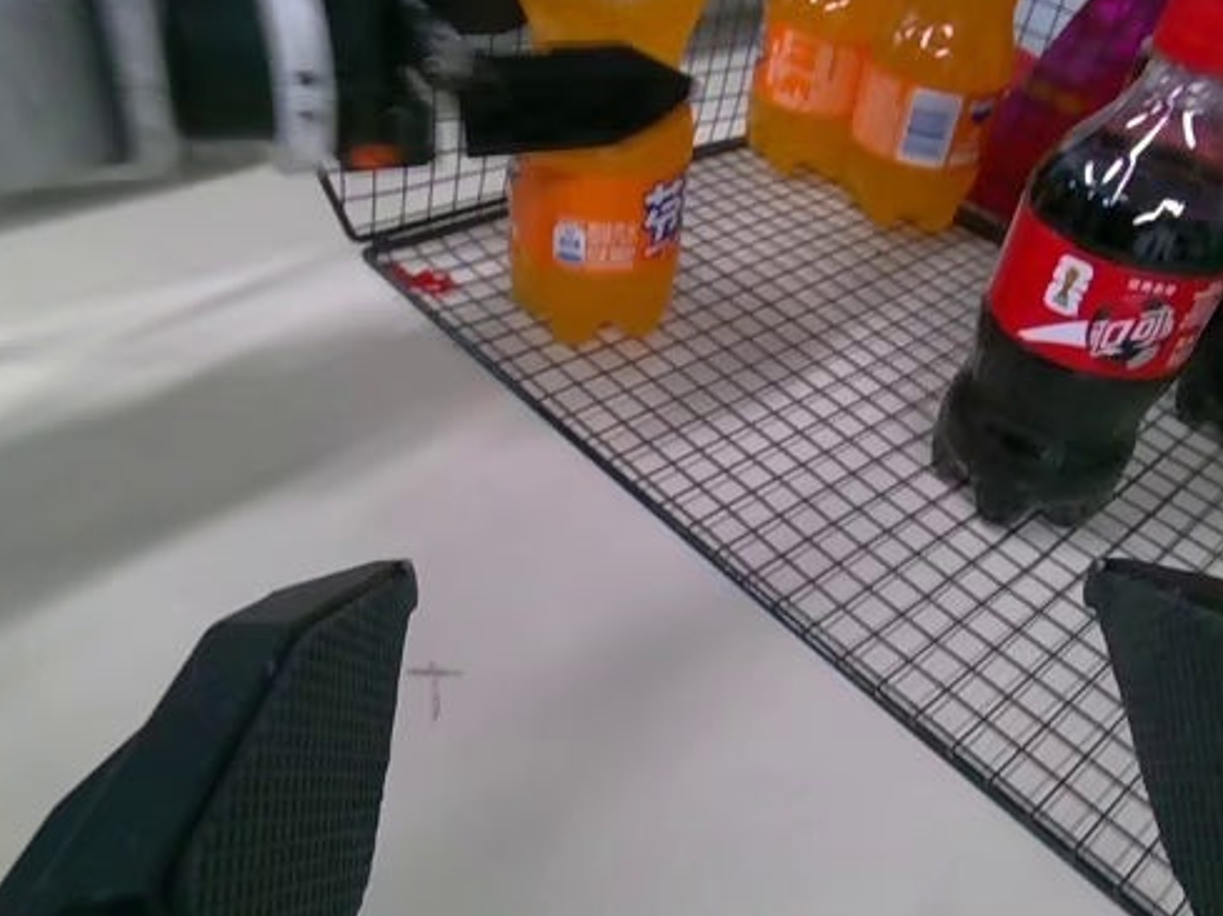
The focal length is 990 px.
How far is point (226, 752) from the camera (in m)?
0.06
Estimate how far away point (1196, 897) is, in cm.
8.3
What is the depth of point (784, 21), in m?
0.45
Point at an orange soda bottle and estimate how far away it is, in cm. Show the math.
Position in the image: (936, 78)
Opposite edges: (871, 52), (999, 94)
Apparent size = sqrt((999 - 871)^2 + (94 - 52)^2) = 135 px
Actual size: about 5.8 cm
Distance = focal length * actual size / apparent size = 990 * 5.8 / 135 = 42.5 cm
